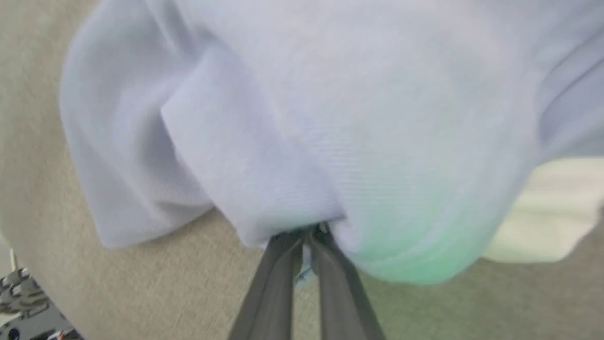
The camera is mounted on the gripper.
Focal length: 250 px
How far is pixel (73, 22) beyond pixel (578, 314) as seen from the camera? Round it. 9 cm
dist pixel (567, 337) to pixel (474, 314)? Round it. 4 cm
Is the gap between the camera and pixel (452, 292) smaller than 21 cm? Yep
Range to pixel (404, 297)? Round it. 12 cm
